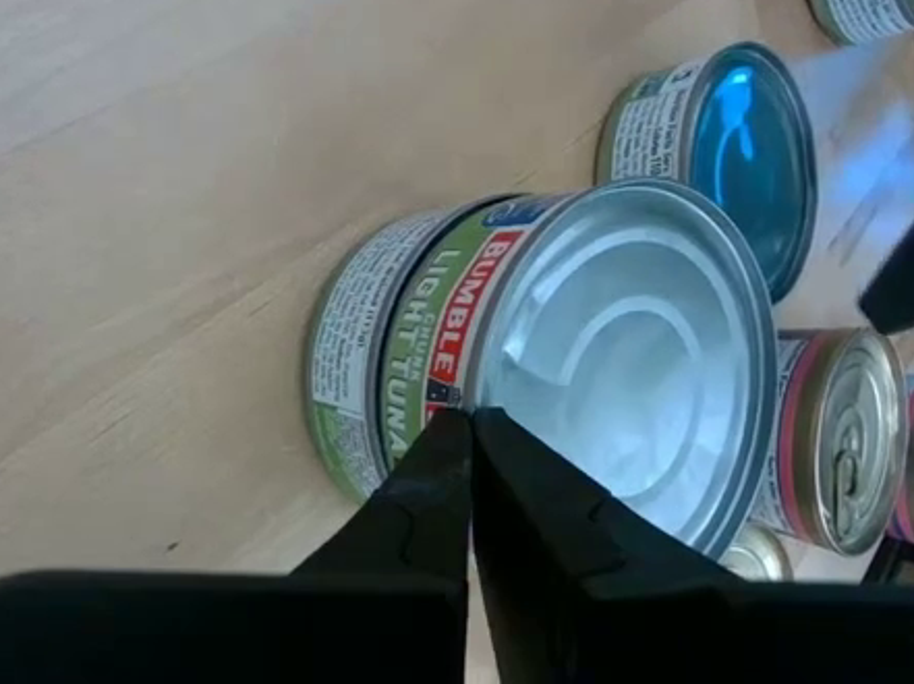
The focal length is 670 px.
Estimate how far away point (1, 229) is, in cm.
11.6
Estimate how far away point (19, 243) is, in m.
0.118
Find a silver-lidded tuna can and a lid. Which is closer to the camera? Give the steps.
Silver-lidded tuna can: pixel (842, 436), depth ≈ 24.3 cm
Lid: pixel (624, 369), depth ≈ 12.0 cm
Comparison: 12.0 < 24.3
Closer to the camera: lid
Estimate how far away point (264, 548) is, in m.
0.150
